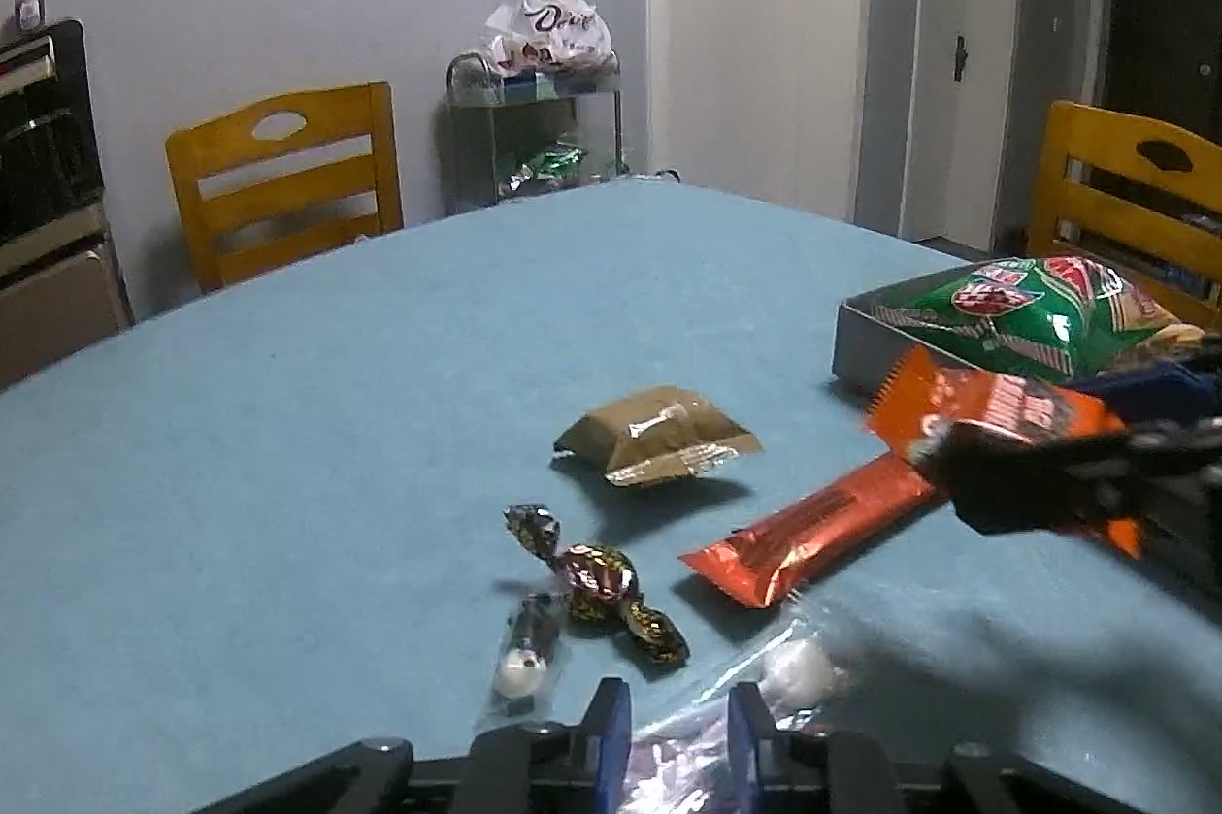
### If you counted objects on each side of the photo's vertical midline, which side's count, right or left, would include the long red bar? Format: JSON
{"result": "right"}

### Suppose the gold-wrapped candy at (608, 590) and the long red bar switched positions. On which side of the long red bar would the gold-wrapped candy at (608, 590) then be, left or right? Format: JSON
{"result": "right"}

